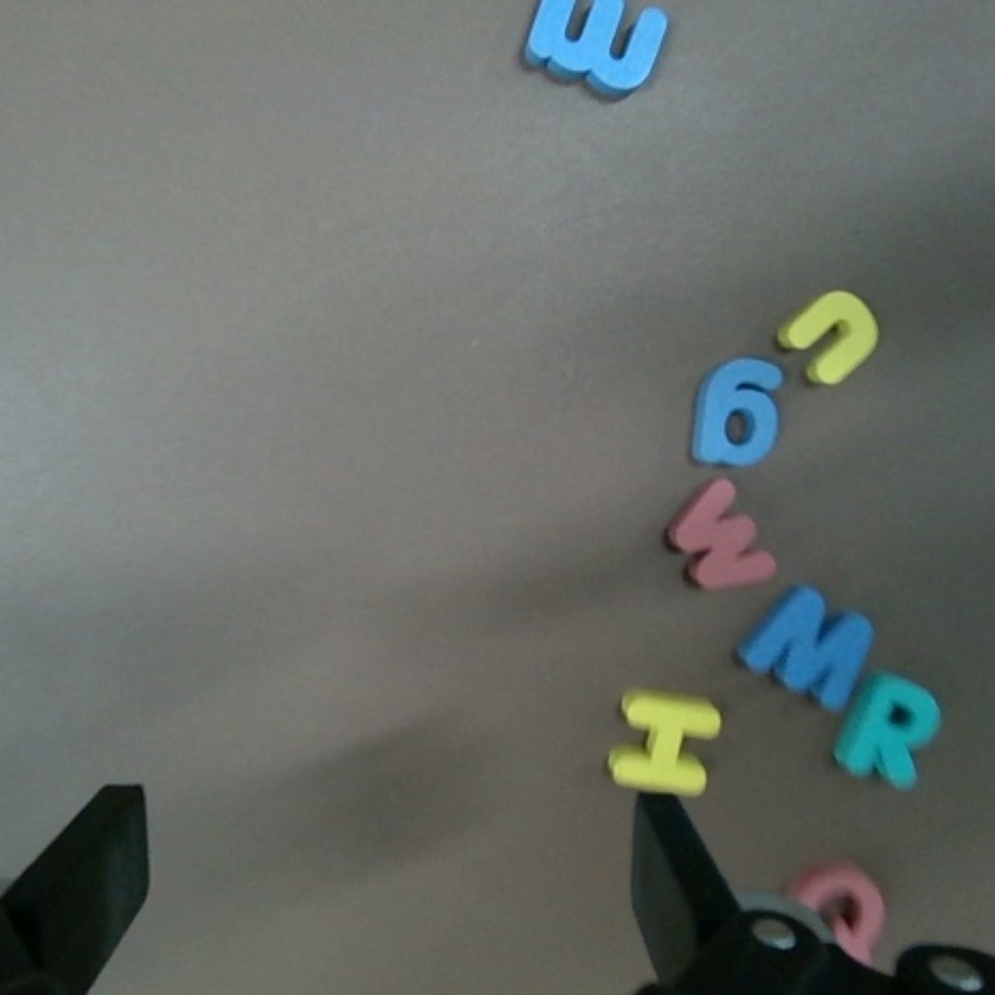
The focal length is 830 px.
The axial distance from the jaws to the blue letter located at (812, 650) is 10.3cm.
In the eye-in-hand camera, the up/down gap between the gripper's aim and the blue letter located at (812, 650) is 1.1cm up.
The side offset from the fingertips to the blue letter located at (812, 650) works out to 12.9cm to the right.
